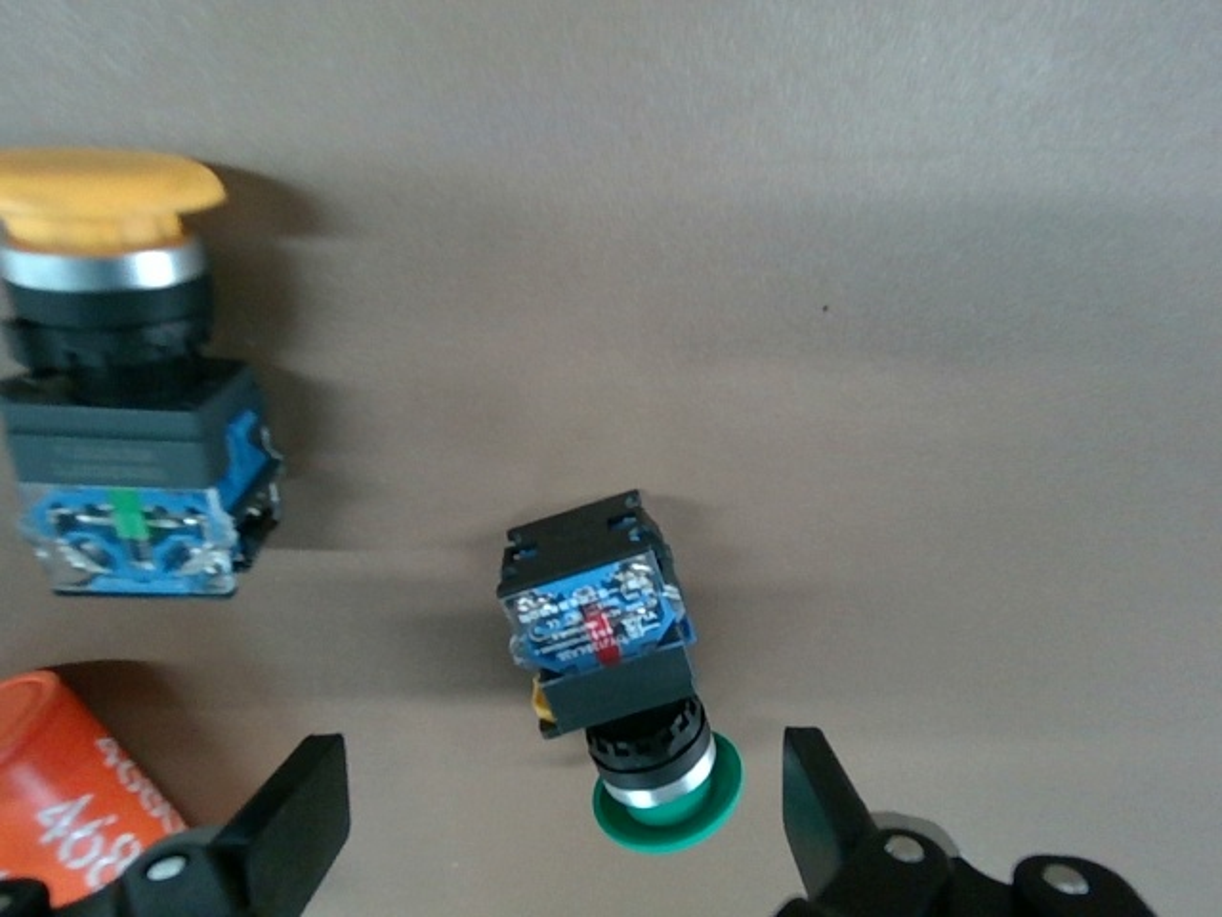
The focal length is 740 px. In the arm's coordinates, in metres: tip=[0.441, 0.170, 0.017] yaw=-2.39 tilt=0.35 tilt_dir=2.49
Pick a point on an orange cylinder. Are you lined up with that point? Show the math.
Orange cylinder: pixel (83, 812)
Where the gripper would land: (570, 744)
Gap right in the picture ≈ -0.108 m
Gap up in the picture ≈ -0.009 m
Picture right, in the arm's axes = (cos(yaw), sin(yaw)) = (cos(-2.39), sin(-2.39)) = (-0.731, -0.683)
Picture up, in the arm's axes = (-sin(yaw), cos(yaw)) = (0.683, -0.731)
Move = gap right × picture right + gap up × picture up = -0.108 × (-0.731, -0.683) + (-0.009) × (0.683, -0.731) = (0.073, 0.080) m
Target = tip + move = (0.441, 0.170) + (0.073, 0.080) = (0.514, 0.250) m
Distance to move = √(0.073² + 0.080²) = 0.108 m
Lined up (within 0.02 m)? 0.108 ≥ 0.02, so no
